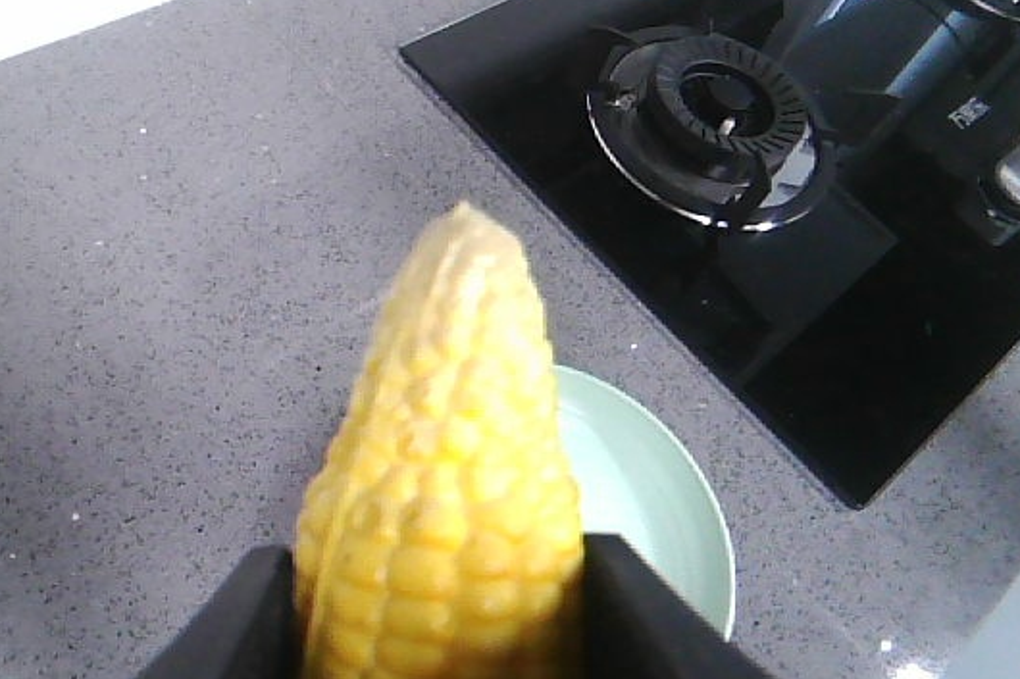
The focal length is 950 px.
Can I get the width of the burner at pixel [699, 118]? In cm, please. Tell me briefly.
16.2 centimetres, roughly.
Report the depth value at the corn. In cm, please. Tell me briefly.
The corn sits about 9.9 centimetres away.
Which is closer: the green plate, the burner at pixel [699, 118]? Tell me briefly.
The closer one is the green plate.
